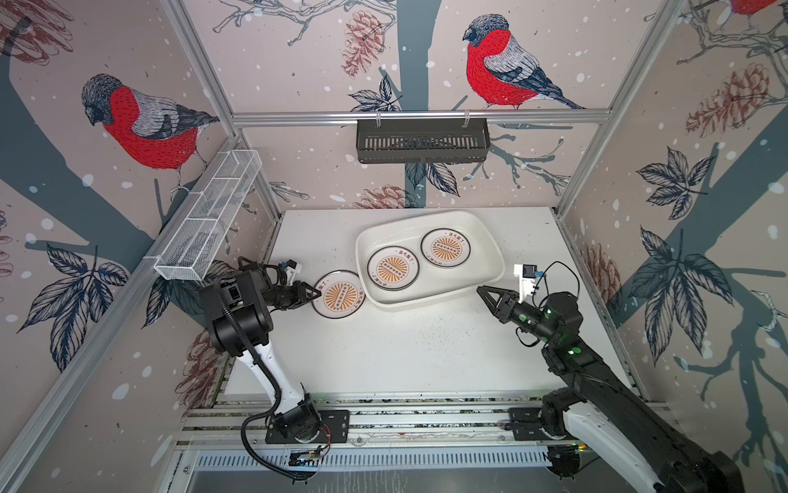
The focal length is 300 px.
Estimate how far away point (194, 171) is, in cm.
84.6
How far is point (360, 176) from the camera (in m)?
1.15
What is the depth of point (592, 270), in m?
1.07
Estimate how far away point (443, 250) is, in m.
1.08
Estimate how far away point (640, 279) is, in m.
0.84
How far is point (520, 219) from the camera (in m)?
1.21
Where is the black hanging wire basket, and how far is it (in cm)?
(378, 140), 95.4 cm
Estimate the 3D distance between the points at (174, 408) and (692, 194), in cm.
132.2
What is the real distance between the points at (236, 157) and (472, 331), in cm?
91.3
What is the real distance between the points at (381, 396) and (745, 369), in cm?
78.2
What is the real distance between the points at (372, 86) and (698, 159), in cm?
83.2
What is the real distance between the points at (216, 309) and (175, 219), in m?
0.33
